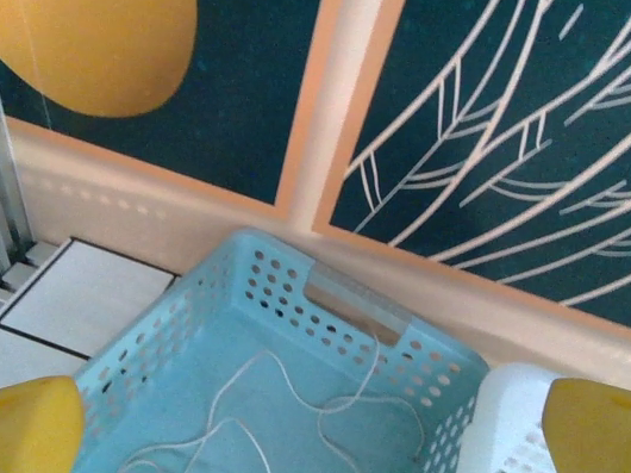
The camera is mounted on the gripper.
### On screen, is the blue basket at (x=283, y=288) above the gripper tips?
Yes.

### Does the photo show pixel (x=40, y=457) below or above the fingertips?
Below.

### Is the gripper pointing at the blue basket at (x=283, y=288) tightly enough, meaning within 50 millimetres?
No.

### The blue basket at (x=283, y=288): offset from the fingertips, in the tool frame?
19 millimetres to the left, 131 millimetres down, 239 millimetres forward.

